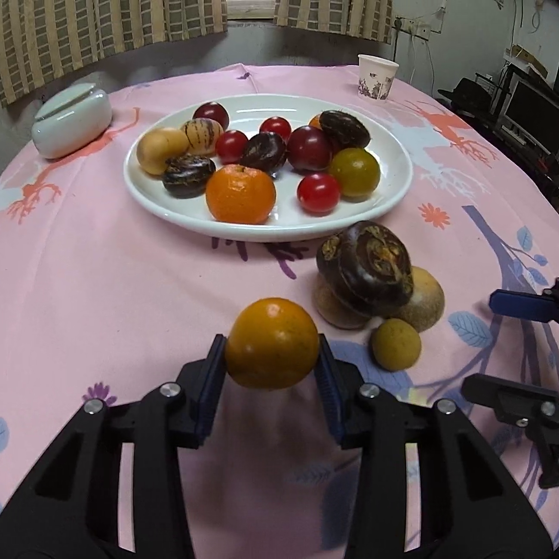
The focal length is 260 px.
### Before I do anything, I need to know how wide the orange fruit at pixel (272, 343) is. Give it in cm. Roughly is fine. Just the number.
4

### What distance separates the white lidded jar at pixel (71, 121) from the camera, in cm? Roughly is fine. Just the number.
24

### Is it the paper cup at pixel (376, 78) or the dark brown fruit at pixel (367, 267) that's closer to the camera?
dark brown fruit

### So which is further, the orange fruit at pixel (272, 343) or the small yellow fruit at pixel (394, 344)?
small yellow fruit

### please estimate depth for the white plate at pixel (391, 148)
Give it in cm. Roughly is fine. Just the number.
22

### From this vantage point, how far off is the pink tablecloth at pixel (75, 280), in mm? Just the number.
156

